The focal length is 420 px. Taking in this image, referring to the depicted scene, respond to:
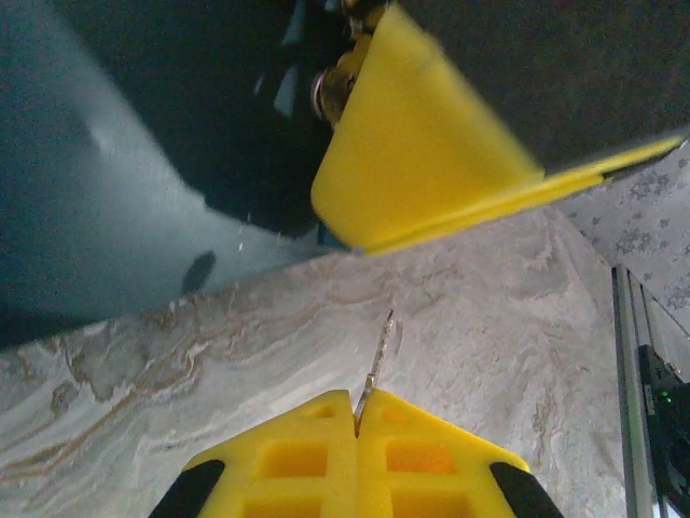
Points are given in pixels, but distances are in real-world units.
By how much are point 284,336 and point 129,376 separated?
0.222 feet

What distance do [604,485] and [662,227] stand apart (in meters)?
0.43

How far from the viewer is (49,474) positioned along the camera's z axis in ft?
0.39

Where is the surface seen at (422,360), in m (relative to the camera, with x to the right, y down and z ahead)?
(0.046, 0.058, 0.242)

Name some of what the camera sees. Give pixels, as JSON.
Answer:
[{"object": "key", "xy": [376, 357]}, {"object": "padlock", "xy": [339, 91]}]

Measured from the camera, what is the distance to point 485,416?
0.25 metres

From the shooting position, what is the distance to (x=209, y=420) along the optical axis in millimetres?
153

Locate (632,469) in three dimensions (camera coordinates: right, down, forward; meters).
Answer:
(0.216, 0.157, 0.311)

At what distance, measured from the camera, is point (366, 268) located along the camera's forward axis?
0.26 metres

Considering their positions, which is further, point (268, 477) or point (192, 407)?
point (192, 407)

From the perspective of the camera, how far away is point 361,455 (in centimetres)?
6.6

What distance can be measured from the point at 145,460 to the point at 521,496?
0.12m

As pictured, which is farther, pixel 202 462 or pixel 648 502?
pixel 648 502

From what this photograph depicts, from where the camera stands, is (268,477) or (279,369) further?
(279,369)

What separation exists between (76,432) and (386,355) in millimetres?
145

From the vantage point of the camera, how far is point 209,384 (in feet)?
0.53

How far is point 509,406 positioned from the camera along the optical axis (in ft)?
0.88

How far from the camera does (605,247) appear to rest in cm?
61.0
